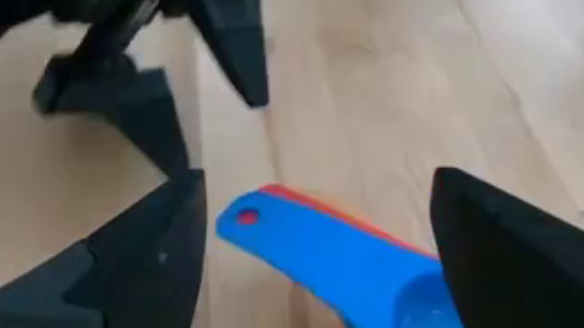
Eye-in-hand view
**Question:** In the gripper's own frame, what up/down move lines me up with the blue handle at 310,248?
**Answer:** 85 millimetres down.

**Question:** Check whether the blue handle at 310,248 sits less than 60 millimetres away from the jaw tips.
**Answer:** No.

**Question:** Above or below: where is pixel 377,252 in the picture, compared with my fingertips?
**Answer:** Below.

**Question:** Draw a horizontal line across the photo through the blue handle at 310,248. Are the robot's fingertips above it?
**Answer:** Yes.

